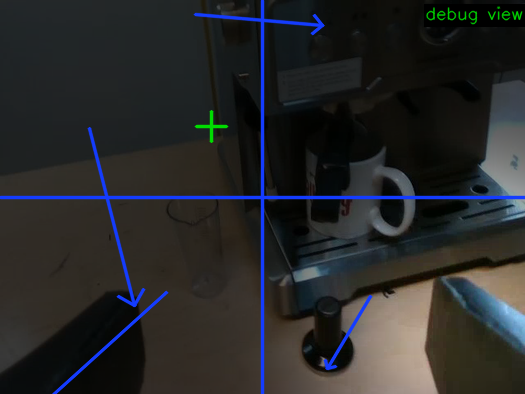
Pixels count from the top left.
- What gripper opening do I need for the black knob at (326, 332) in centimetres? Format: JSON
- {"answer_cm": 3.9}
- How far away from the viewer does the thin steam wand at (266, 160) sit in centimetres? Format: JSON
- {"answer_cm": 51.9}
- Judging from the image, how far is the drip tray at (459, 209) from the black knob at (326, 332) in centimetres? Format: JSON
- {"answer_cm": 22.5}
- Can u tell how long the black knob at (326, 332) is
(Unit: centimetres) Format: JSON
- {"answer_cm": 7.3}
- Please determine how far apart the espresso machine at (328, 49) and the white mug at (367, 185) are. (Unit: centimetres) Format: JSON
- {"answer_cm": 15.4}
